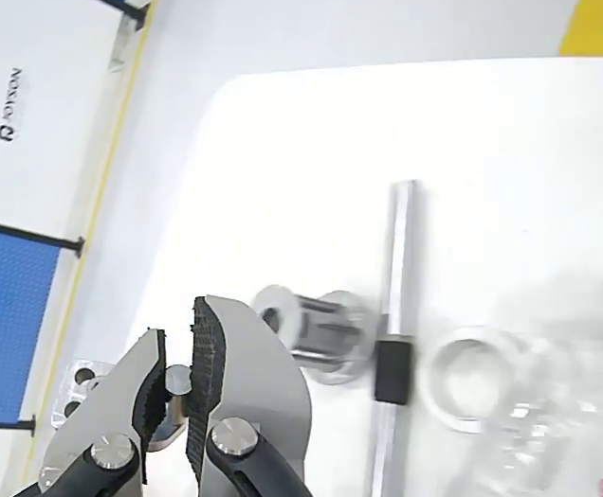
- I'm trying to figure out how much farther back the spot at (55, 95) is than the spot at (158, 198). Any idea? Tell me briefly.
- 0.40 metres farther.
